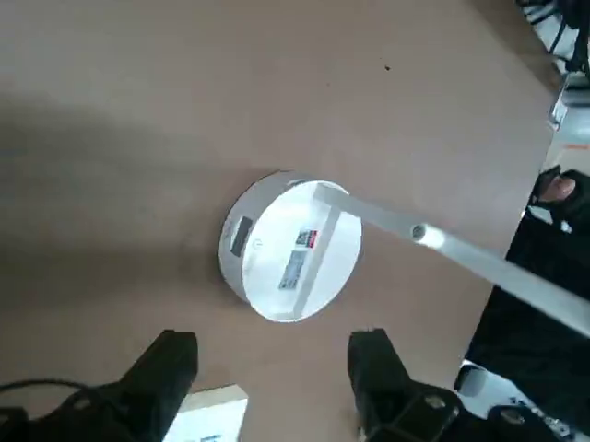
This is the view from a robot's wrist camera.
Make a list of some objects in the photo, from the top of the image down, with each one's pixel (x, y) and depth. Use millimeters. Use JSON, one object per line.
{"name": "white round container", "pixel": [285, 251], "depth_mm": 264}
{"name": "white box", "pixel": [215, 414], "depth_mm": 294}

